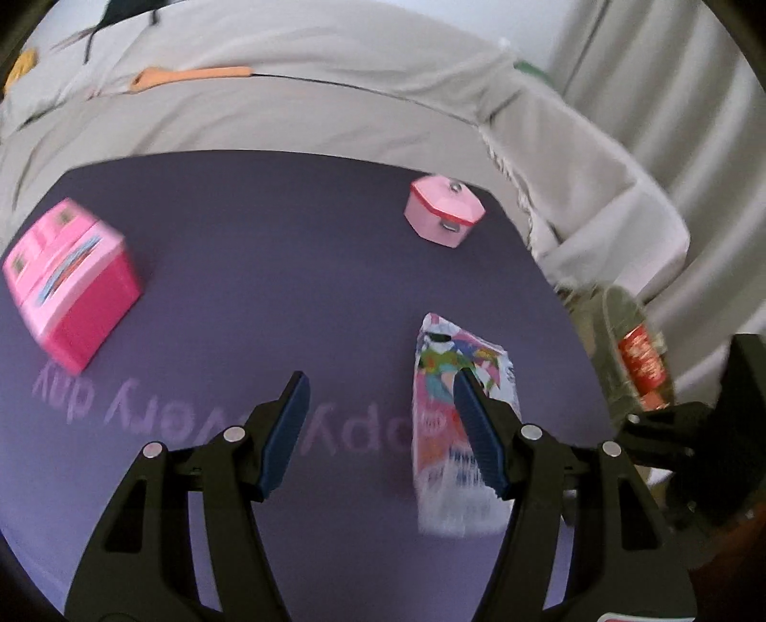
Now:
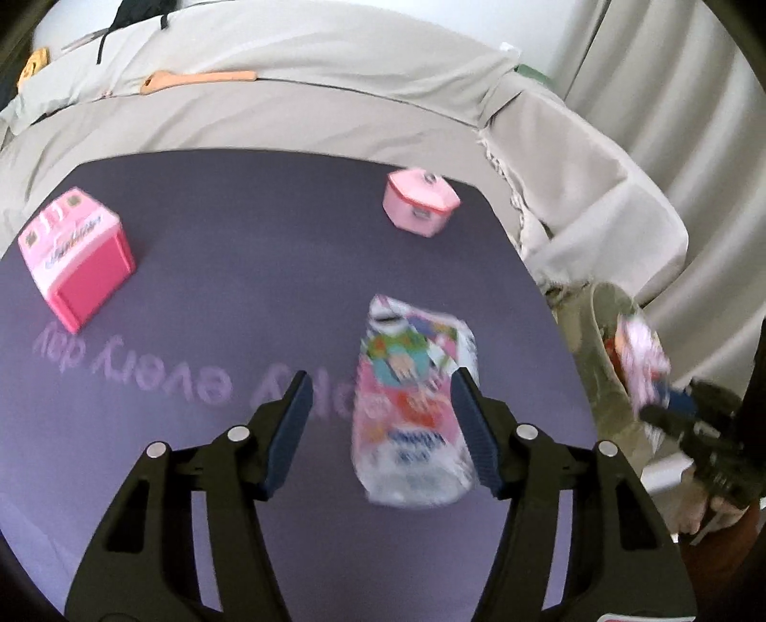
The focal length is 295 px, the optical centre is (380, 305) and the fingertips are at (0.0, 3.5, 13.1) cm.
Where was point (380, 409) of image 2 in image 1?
[437, 427]
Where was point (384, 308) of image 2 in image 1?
[434, 325]
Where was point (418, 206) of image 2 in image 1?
[447, 218]
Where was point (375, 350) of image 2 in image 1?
[427, 368]
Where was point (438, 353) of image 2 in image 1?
[484, 376]
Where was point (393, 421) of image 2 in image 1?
[449, 438]
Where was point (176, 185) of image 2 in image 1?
[178, 193]
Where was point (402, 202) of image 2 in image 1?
[430, 213]
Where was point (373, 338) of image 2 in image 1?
[426, 354]
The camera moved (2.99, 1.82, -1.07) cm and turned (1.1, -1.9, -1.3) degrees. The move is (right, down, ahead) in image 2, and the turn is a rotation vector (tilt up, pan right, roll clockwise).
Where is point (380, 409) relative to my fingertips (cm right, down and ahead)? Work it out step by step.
In image 1: (437, 427)
Lens distortion: small
Without the rotation = (437, 427) rotated by (-1.1, 1.9, 1.3) degrees = (445, 436)
Parallax in x = 445 - 380 = 65 px
Pixels from centre = 445 - 380 = 65 px
Depth = (focal length * move right - pixels from centre * move ahead) / parallax = (295 * 2.99 - 65 * (-1.07)) / 65 = (882.05 - (-69.55)) / 65 = 951.6 / 65 = 14.6 cm
Right of the camera ≈ 0.0 cm
Down from the camera ≈ 5.4 cm
Offset = (right, down, depth) - fingertips = (0.0, 5.4, 14.6) - (0.0, 3.5, 13.1) = (0.0, 1.9, 1.5) cm
Between the fingers? no
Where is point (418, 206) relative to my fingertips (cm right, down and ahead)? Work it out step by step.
In image 1: (447, 218)
Lens distortion: small
Without the rotation = (447, 218) rotated by (-1.1, 1.9, 1.3) degrees = (459, 225)
Parallax in x = 459 - 418 = 41 px
Pixels from centre = 459 - 380 = 79 px
Depth = (focal length * move right - pixels from centre * move ahead) / parallax = (295 * 2.99 - 79 * (-1.07)) / 41 = (882.05 - (-84.53)) / 41 = 966.58 / 41 = 23.6 cm
Right of the camera ≈ 3.2 cm
Down from the camera ≈ -8.3 cm
Offset = (right, down, depth) - fingertips = (3.2, -8.3, 23.6) - (0.0, 3.5, 13.1) = (3.2, -11.8, 10.5) cm
Between the fingers? no
